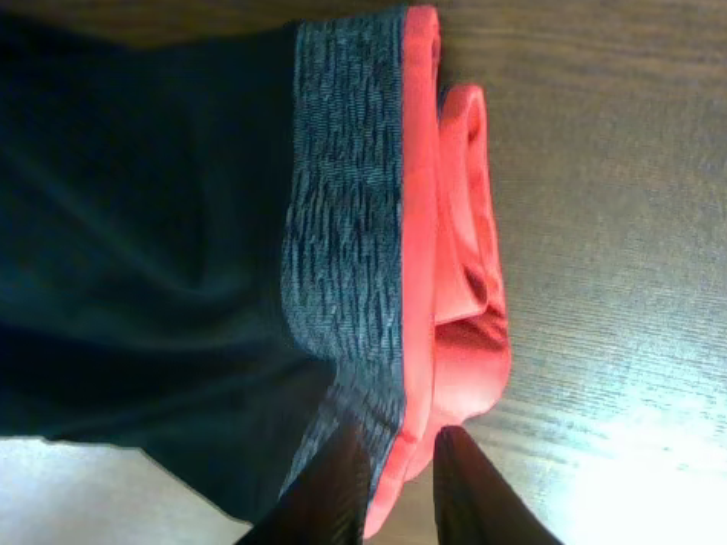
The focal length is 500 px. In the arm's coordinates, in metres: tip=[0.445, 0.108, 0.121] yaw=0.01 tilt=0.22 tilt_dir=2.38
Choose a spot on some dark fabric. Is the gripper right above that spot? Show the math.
Dark fabric: pixel (103, 153)
Going straight down, the gripper lands at: (448, 267)
Error right in the image ~ -0.142 m
Error up in the image ~ 0.049 m
Image right, in the arm's axes = (cos(yaw), sin(yaw)) = (cos(0.01), sin(0.01)) = (1.000, 0.010)
Image up, in the arm's axes = (-sin(yaw), cos(yaw)) = (-0.010, 1.000)
Move = error right * image right + error up * image up = -0.142 * (1.000, 0.010) + 0.049 * (-0.010, 1.000) = (-0.142, 0.048) m
Goal = tip + move = (0.445, 0.108) + (-0.142, 0.048) = (0.303, 0.156) m
Distance to move = sqrt((-0.142)**2 + 0.048**2) = 0.150 m
Lined up (within 0.02 m)? 0.150 >= 0.02, so no
